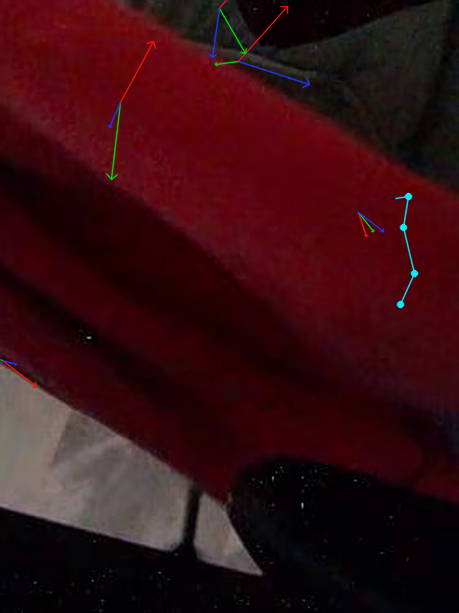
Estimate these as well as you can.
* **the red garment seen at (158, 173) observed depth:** 8.4cm
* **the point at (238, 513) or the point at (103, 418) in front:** the point at (238, 513)
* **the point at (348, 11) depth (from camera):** 9.0cm
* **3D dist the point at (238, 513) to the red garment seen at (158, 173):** 4.8cm
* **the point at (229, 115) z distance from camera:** 8.1cm
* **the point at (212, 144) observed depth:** 8.1cm
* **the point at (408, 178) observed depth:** 8.1cm
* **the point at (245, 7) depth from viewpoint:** 9.1cm
